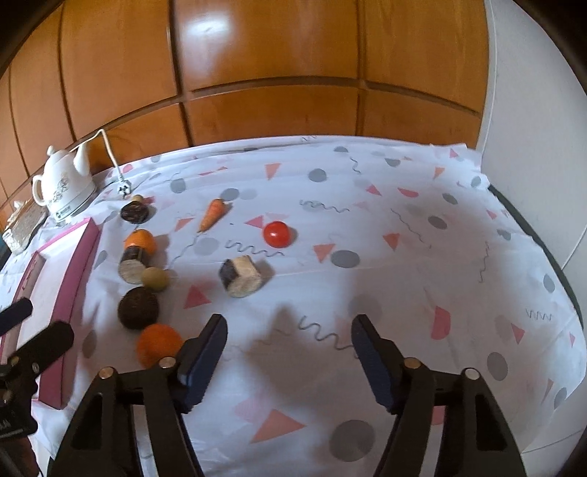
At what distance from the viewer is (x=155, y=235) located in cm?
27.1

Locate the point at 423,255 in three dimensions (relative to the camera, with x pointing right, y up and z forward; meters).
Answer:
(0.155, 0.000, 0.226)

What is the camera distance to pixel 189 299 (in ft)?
0.65

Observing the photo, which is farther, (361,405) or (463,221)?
(463,221)

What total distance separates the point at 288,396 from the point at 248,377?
0.03 metres

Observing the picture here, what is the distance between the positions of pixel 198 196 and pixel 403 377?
0.36m

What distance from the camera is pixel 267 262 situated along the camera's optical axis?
0.23 meters

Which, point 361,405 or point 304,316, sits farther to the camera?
point 304,316

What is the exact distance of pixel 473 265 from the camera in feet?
0.69

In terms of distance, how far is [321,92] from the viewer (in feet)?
1.26

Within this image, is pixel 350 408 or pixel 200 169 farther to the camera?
pixel 200 169

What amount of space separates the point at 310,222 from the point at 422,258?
0.469 ft

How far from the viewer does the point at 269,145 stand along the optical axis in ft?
1.45

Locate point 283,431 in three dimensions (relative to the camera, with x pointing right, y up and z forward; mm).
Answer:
(-3, -114, 114)

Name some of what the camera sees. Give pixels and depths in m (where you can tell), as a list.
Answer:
- carrot (212, 212): 0.282 m
- small yellow fruit (156, 278): 0.196 m
- red tomato (276, 233): 0.237 m
- dark round fruit (138, 308): 0.165 m
- white wall (532, 110)
- cut dark cylinder (132, 262): 0.194 m

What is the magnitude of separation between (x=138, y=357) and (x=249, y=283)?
0.371 ft

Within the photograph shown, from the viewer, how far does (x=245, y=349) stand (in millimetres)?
162

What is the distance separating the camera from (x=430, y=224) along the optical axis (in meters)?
0.27
